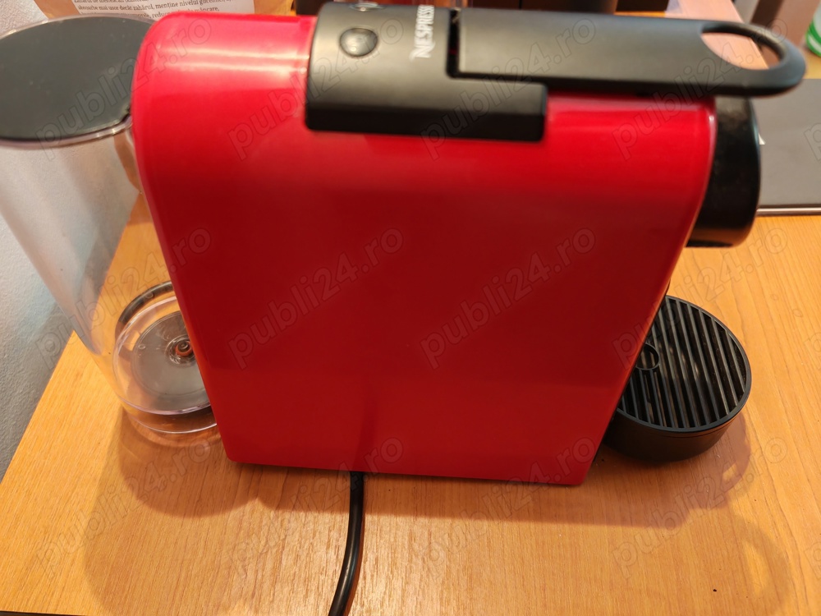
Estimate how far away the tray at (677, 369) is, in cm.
32.3
